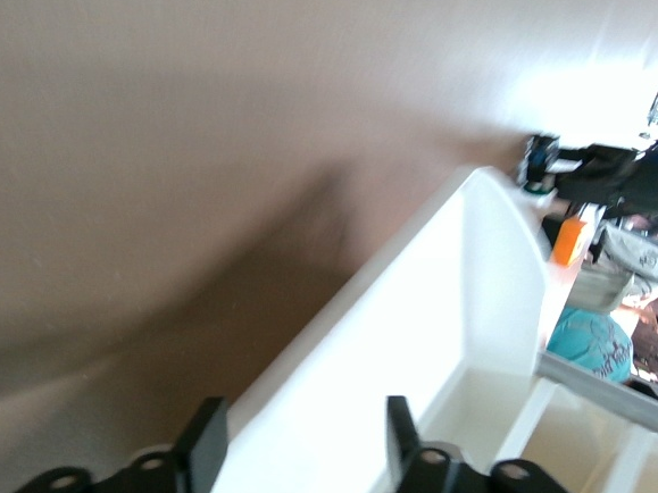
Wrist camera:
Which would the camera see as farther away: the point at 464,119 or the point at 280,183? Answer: point at 464,119
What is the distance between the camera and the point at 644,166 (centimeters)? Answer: 49.6
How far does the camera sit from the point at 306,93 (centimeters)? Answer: 24.0
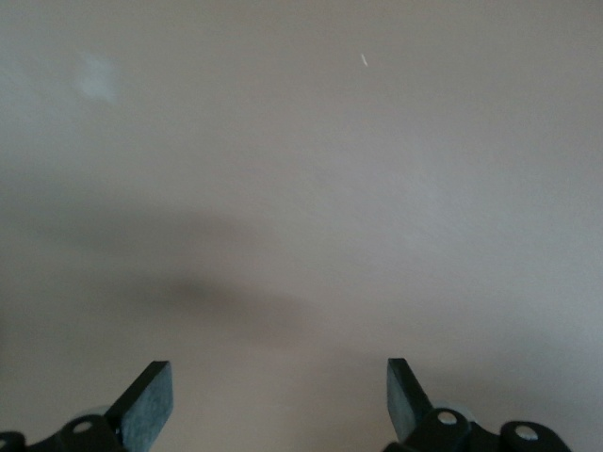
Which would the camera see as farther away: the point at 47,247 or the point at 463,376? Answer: point at 463,376
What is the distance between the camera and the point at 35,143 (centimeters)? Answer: 27.6
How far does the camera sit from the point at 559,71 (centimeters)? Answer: 31.8
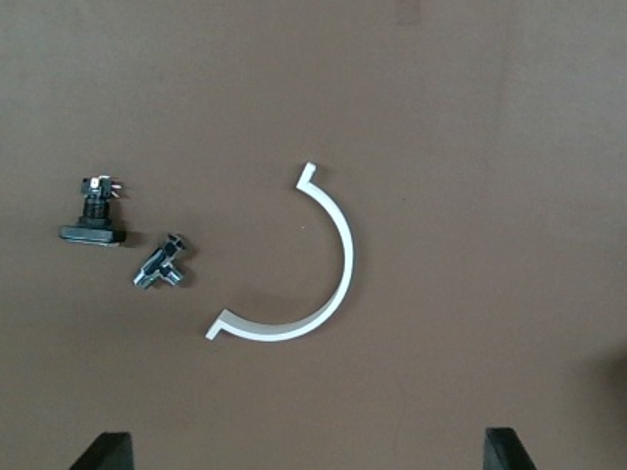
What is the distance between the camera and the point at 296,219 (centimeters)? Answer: 56.6
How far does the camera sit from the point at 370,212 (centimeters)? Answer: 56.1
